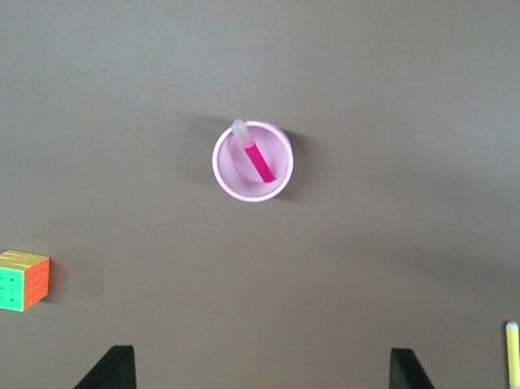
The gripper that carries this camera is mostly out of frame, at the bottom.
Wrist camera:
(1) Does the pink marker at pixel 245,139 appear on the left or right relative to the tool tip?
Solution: Easy: left.
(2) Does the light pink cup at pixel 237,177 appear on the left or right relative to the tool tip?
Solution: Easy: left.
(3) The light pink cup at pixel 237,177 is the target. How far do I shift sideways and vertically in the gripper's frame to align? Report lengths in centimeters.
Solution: Go 5.7 centimeters left and 7.0 centimeters up.
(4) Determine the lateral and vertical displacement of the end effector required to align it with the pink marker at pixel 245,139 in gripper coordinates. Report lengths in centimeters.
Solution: Go 3.8 centimeters left and 11.2 centimeters up.
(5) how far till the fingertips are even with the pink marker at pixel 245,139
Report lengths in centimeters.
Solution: Close to 31.9 centimeters.
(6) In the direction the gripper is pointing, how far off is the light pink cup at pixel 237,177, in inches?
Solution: Around 15.7 inches forward.
